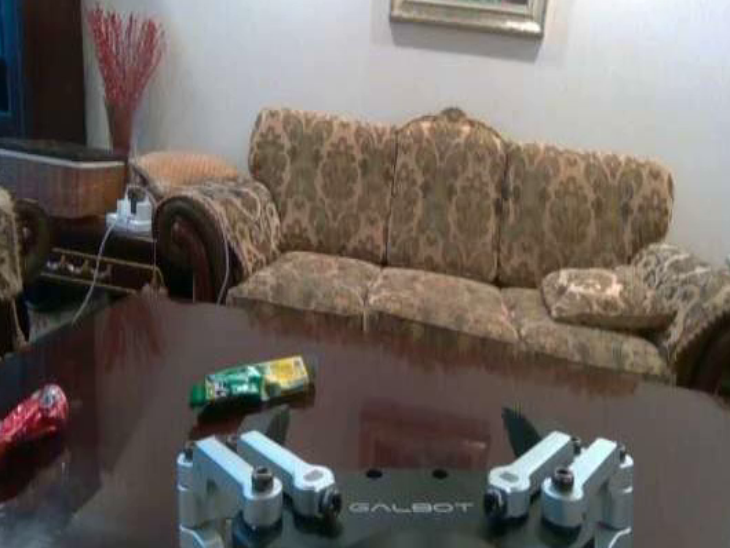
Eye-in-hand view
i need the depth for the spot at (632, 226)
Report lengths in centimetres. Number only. 200.9
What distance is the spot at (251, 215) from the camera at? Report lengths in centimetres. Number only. 199.1
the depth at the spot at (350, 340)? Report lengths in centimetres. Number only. 119.2
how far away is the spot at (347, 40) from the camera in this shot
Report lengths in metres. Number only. 2.419
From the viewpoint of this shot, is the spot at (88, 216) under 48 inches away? no
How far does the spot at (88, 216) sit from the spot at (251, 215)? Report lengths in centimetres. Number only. 70.9
